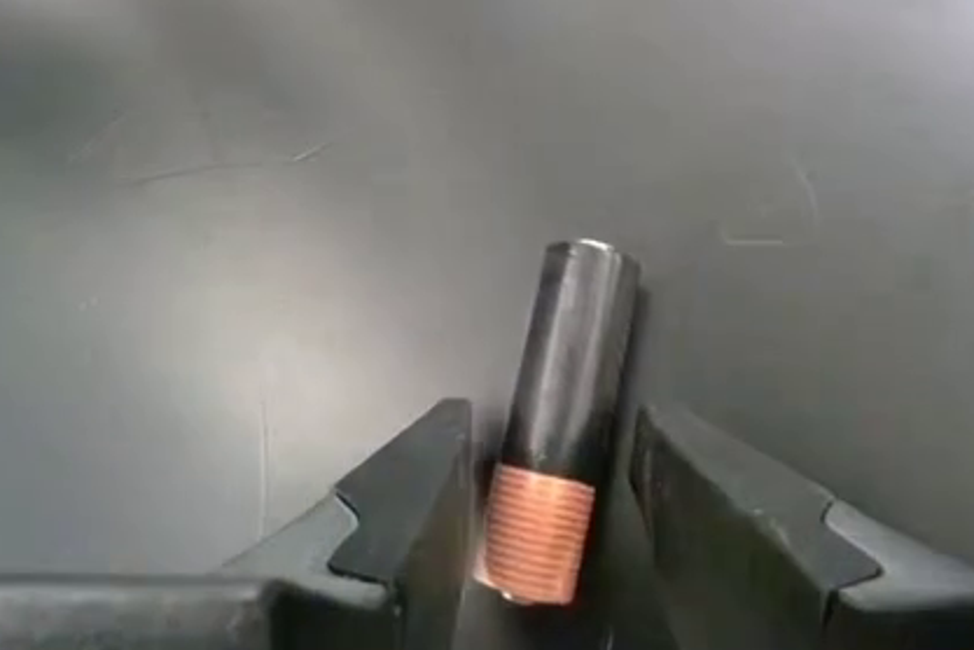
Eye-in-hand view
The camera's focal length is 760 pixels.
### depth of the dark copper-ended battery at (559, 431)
9.8 cm

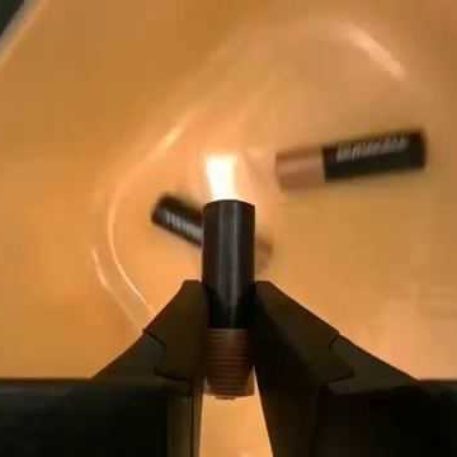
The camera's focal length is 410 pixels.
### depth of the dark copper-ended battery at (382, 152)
14.9 cm

